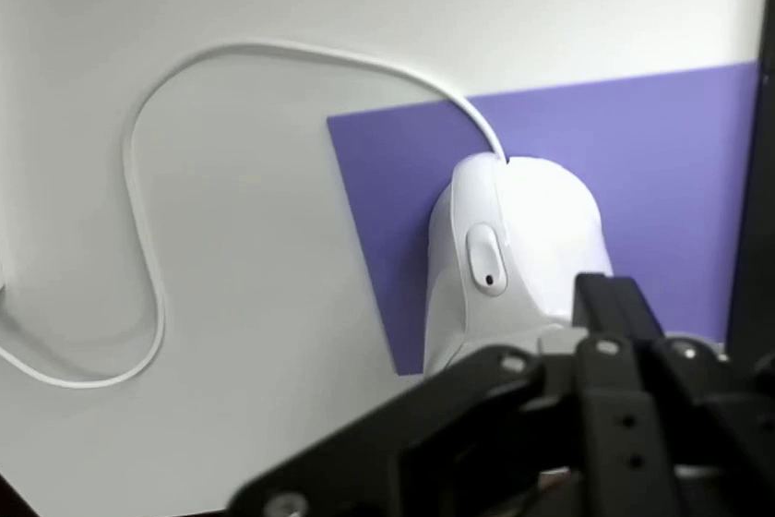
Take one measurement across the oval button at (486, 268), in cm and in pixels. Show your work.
Real span ≈ 3.8 cm
Edge pixels: (475, 225), (494, 296)
Span in pixels = √((494 − 475)² + (296 − 225)²) = 73 px
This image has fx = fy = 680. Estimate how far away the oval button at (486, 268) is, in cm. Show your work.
Depth = focal length × real span / span in pixels = 680 × 3.8 / 73 = 35.4 cm
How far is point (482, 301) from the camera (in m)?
0.355
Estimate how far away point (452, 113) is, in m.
0.483
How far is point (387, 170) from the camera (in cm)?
50.8
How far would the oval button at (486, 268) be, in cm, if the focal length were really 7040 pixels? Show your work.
Depth = focal length × real span / span in pixels = 7040 × 3.8 / 73 = 366.5 cm
